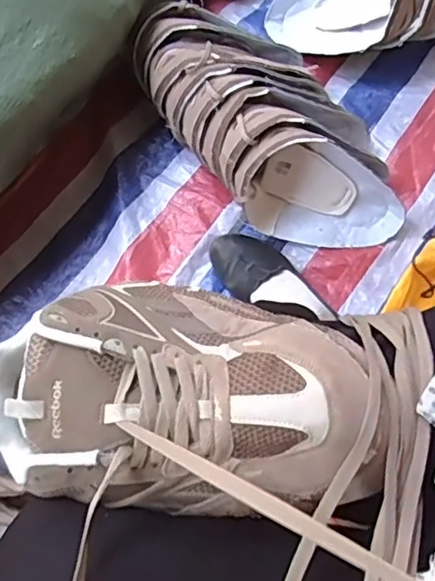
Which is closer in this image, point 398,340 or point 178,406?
point 178,406

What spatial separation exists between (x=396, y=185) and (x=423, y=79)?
20.6 cm

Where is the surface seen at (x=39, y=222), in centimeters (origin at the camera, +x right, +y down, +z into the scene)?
(-27.9, -10.9, 88.1)

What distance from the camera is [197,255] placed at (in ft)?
2.84

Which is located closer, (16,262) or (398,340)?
(398,340)

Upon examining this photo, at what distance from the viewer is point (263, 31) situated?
928 millimetres

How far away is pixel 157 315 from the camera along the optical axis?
0.40m

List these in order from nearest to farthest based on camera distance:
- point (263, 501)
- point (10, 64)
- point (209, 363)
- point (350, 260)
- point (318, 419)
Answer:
point (263, 501) → point (318, 419) → point (209, 363) → point (10, 64) → point (350, 260)

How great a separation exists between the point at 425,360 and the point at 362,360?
0.154 ft

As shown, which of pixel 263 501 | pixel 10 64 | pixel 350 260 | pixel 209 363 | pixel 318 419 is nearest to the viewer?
pixel 263 501

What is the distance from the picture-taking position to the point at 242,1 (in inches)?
38.01

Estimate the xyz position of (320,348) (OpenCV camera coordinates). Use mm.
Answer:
(64, 34, 360)

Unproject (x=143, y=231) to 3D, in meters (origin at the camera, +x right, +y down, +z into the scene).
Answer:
(-0.115, -0.094, 0.869)

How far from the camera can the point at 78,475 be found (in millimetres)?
362

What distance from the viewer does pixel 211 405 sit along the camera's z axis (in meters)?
0.36

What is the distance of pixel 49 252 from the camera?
91.3 cm

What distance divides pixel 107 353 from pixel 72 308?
0.05 metres

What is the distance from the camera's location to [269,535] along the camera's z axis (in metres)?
0.41

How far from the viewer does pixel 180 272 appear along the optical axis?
86.1 cm

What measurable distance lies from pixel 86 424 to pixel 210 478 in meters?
0.10

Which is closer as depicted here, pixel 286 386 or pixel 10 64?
pixel 286 386

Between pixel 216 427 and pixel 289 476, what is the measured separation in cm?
5.4

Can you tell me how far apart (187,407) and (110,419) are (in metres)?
0.05
